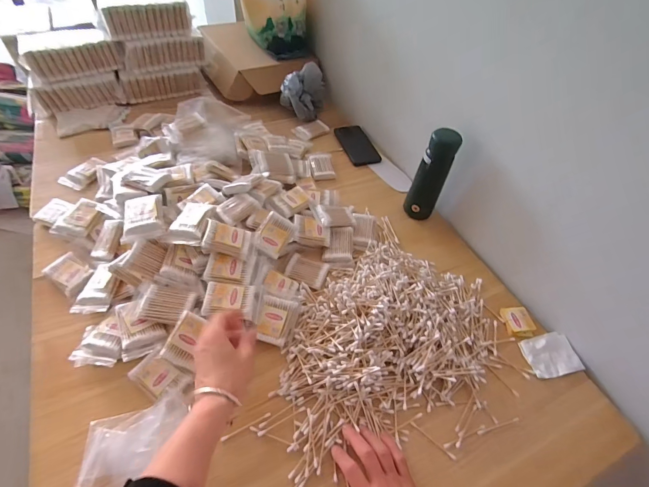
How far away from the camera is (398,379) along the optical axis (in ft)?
1.63

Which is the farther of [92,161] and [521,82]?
[92,161]

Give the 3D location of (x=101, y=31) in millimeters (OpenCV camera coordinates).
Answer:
(-570, -543, 868)

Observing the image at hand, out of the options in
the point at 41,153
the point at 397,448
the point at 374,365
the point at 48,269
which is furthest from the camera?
the point at 41,153

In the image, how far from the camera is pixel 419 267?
2.030 feet

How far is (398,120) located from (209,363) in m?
0.64

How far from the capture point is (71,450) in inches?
16.48

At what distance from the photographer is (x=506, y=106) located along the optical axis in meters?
0.53

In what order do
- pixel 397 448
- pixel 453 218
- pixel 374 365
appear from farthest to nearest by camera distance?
pixel 453 218, pixel 374 365, pixel 397 448

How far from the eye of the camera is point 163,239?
1.772ft

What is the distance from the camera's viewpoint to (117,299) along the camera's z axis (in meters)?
0.52

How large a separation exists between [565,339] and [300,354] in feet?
1.37

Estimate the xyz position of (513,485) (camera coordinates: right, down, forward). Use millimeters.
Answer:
(244, 313, 439)

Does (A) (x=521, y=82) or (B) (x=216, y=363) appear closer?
(B) (x=216, y=363)

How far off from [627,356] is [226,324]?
0.48 metres

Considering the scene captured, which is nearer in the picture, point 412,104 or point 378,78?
point 412,104

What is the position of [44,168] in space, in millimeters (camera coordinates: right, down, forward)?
(-620, -166, 751)

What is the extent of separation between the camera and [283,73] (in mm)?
899

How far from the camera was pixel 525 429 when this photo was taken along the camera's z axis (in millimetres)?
473

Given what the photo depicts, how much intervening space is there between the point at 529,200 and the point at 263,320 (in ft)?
1.49

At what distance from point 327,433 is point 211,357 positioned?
196mm

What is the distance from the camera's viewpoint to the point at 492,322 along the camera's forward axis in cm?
56.2

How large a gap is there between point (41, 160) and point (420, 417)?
0.92 m
